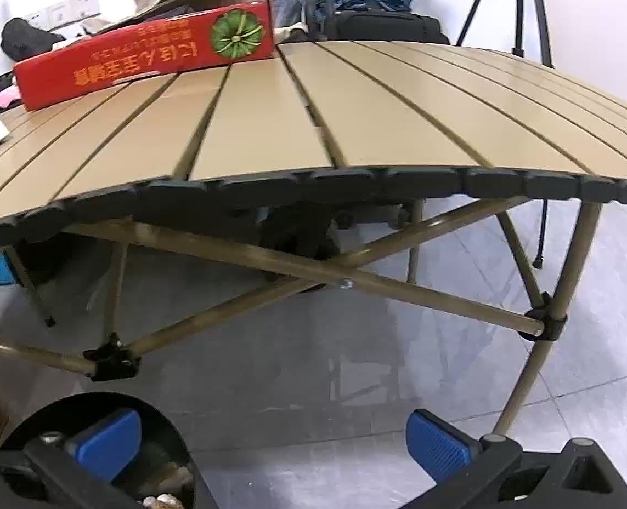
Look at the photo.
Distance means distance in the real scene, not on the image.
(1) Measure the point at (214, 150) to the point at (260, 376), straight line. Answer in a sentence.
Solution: Between the point at (214, 150) and the point at (260, 376), the distance is 55.2 centimetres.
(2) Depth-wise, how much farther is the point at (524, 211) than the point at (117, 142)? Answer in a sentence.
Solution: The camera's distance to the point at (524, 211) is greater than its distance to the point at (117, 142) by 90.2 centimetres.
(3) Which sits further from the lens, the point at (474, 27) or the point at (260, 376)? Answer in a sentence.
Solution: Between the point at (260, 376) and the point at (474, 27), the one lying at greater depth is the point at (474, 27).
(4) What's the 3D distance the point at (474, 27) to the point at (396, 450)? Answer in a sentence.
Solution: The distance separating the point at (474, 27) and the point at (396, 450) is roughly 121.8 centimetres.
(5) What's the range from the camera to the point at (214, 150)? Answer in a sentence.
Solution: The range from the camera to the point at (214, 150) is 16.6 centimetres.
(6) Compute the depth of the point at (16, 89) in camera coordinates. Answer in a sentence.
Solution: The estimated depth of the point at (16, 89) from the camera is 67.2 centimetres.
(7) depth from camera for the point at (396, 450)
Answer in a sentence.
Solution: The image puts the point at (396, 450) at a depth of 53.4 centimetres.
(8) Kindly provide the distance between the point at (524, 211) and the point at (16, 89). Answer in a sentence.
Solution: The point at (524, 211) and the point at (16, 89) sit about 135.2 centimetres from each other.
